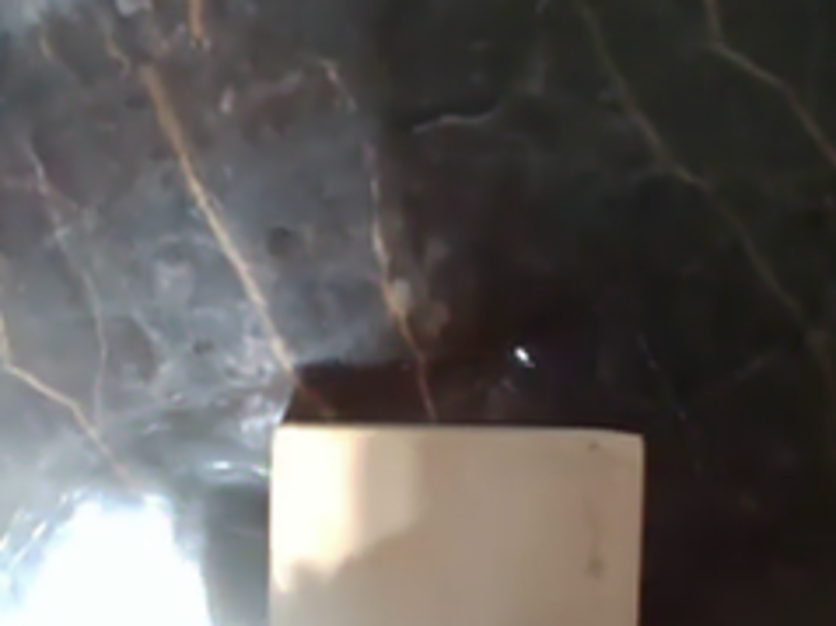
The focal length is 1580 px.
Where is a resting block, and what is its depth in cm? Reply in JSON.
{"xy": [456, 543], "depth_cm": 24.8}
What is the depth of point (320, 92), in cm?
30.1
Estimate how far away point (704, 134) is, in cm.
30.0
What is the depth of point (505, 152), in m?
0.301
